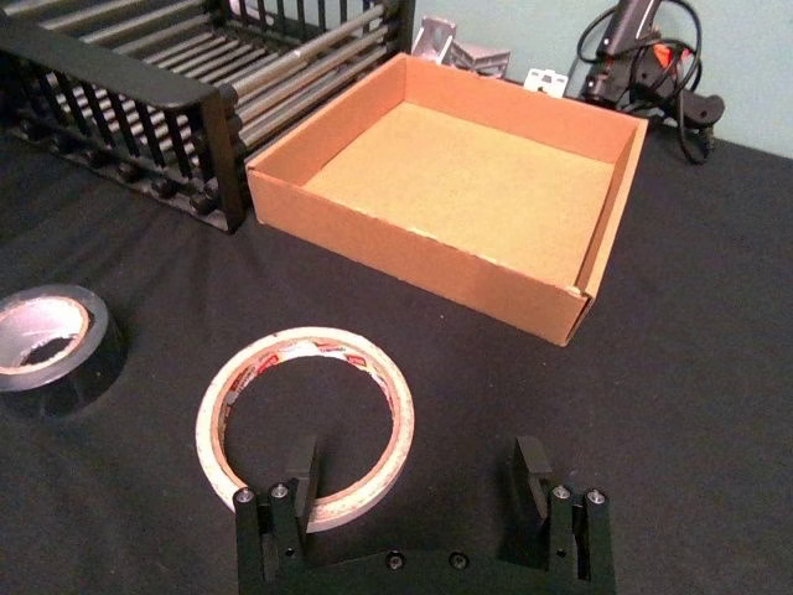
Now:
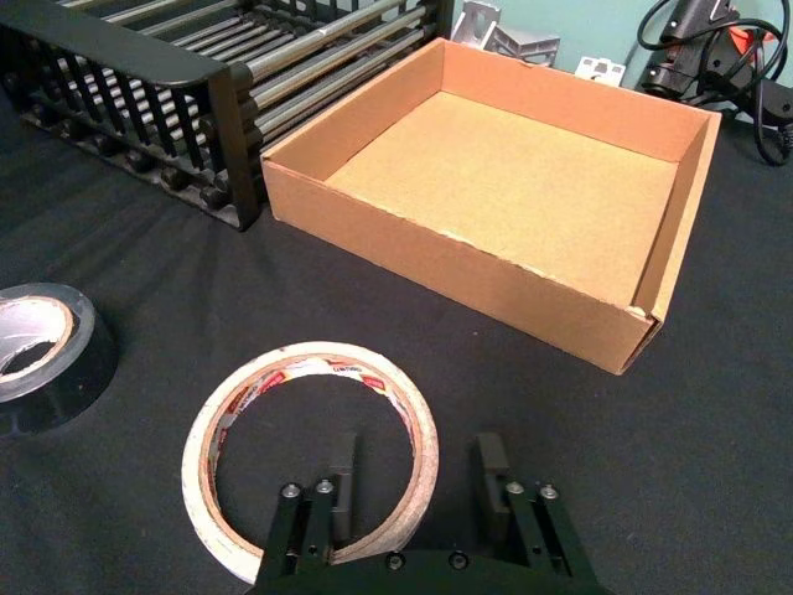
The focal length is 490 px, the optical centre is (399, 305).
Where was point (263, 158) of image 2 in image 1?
[248, 167]
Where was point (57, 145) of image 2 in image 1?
[47, 158]
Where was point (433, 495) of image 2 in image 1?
[411, 448]
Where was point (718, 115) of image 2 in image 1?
[645, 122]
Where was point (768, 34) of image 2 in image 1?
[685, 50]
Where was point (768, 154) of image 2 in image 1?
[691, 154]
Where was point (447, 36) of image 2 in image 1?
[409, 51]
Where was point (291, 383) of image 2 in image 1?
[284, 364]
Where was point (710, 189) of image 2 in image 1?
[642, 185]
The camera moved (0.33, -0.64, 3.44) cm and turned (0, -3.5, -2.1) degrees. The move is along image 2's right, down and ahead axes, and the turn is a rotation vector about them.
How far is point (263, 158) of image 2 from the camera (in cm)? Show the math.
Same point in image 1: (248, 167)
Lens distortion: small
Without the rotation = (248, 167) rotated by (0, 3.5, 2.1) degrees = (285, 164)
Shift in x = 285 − 263 = 22 px
Pixels from centre = 285 − 399 = -114 px
Depth = (focal length × move right − pixels from centre × move ahead) ÷ shift = (490 × 0.33 − (-114) × 3.44) ÷ 22 = (161.7 − (-392.16)) ÷ 22 = 553.86 ÷ 22 = 25.2 cm
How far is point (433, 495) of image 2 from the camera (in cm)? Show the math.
Same point in image 1: (411, 448)
Lens distortion: small
Without the rotation = (411, 448) rotated by (0, 3.5, 2.1) degrees = (436, 449)
Shift in y = 449 − 495 = -46 px
Pixels from centre = 449 − 305 = 144 px
Depth = (focal length × move down − pixels from centre × move ahead) ÷ shift = (490 × (-0.64) − 144 × 3.44) ÷ (-46) = (-313.6 − 495.36) ÷ (-46) = -808.96 ÷ (-46) = 17.6 cm
